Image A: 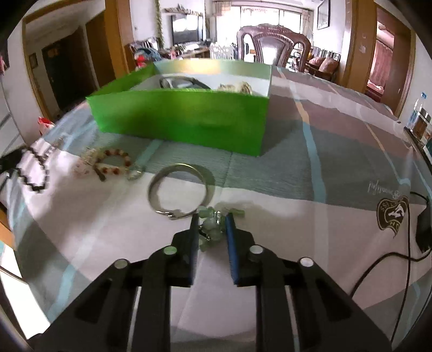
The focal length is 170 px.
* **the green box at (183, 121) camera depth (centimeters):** 18
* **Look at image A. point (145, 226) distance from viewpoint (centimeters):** 14
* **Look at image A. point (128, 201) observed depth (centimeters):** 15
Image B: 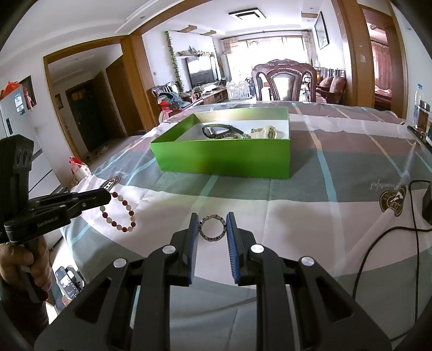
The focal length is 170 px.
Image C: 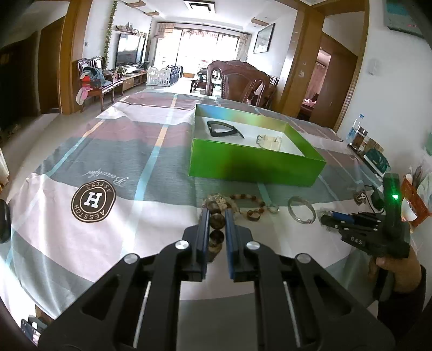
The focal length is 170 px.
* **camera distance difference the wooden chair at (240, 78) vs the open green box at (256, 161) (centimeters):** 73
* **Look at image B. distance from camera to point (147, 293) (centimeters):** 5
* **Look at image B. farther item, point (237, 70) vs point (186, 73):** point (237, 70)
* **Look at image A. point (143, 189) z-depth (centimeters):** 16
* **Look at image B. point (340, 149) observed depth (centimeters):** 30
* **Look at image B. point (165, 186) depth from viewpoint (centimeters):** 32
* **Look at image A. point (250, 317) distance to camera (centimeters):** 9
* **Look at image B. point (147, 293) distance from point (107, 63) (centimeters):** 466
